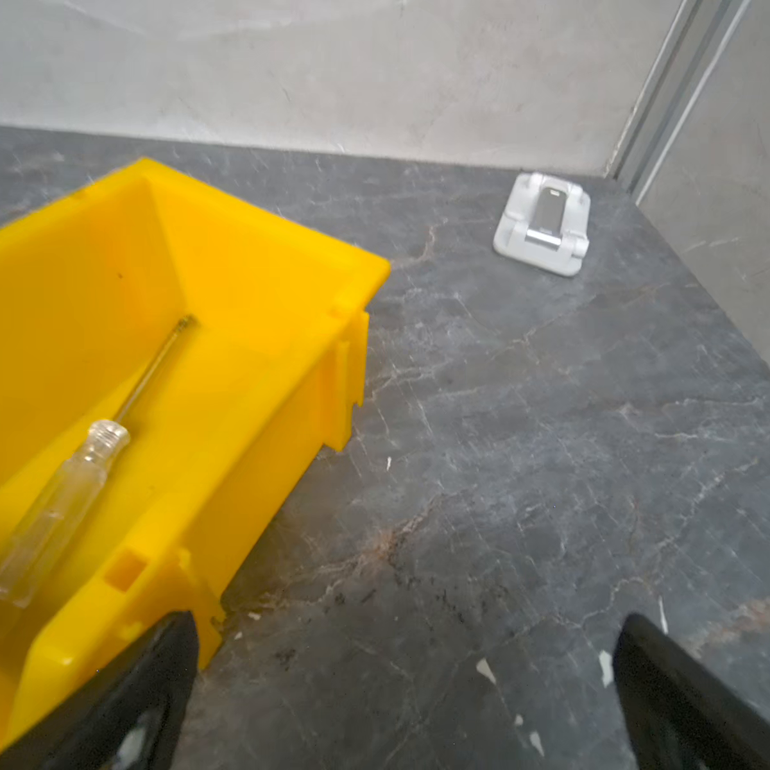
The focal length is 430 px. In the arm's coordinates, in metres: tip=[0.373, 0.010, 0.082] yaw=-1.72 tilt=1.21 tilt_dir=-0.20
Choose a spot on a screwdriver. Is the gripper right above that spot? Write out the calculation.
Screwdriver: at (51, 514)
Spot straight below the gripper: (394, 694)
Offset right in the picture ≈ -0.130 m
Offset up in the picture ≈ 0.045 m
Picture right, in the arm's axes = (cos(yaw), sin(yaw)) = (cos(-1.72), sin(-1.72)) = (-0.149, -0.989)
Picture up, in the arm's axes = (-sin(yaw), cos(yaw)) = (0.989, -0.149)
Move = offset right · picture right + offset up · picture up = -0.130 · (-0.149, -0.989) + 0.045 · (0.989, -0.149) = (0.064, 0.122) m
Target = tip + move = (0.373, 0.010) + (0.064, 0.122) = (0.437, 0.132) m
Distance to move = √(0.064² + 0.122²) = 0.138 m
Lined up (within 0.02 m)? 0.138 ≥ 0.02, so no
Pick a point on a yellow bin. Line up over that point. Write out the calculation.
Yellow bin: at (251, 267)
Spot straight below the gripper: (394, 694)
Offset right in the picture ≈ -0.076 m
Offset up in the picture ≈ 0.133 m
Picture right, in the arm's axes = (cos(yaw), sin(yaw)) = (cos(-1.72), sin(-1.72)) = (-0.149, -0.989)
Picture up, in the arm's axes = (-sin(yaw), cos(yaw)) = (0.989, -0.149)
Move = offset right · picture right + offset up · picture up = -0.076 · (-0.149, -0.989) + 0.133 · (0.989, -0.149) = (0.143, 0.055) m
Target = tip + move = (0.373, 0.010) + (0.143, 0.055) = (0.516, 0.065) m
Distance to move = √(0.143² + 0.055²) = 0.153 m
Lined up before moving (within 0.02 m)? 0.153 ≥ 0.02, so no
